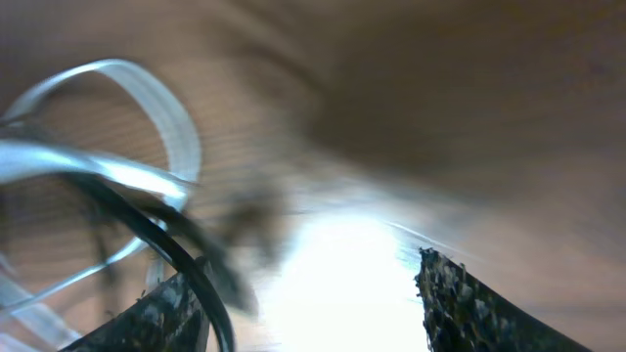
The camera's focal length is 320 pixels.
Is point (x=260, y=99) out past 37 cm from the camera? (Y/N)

N

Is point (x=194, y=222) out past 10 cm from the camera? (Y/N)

Y

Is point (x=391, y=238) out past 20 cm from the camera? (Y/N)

N

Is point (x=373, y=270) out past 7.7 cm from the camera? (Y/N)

Y

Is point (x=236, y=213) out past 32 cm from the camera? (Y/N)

N

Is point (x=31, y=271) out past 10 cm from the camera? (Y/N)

Y

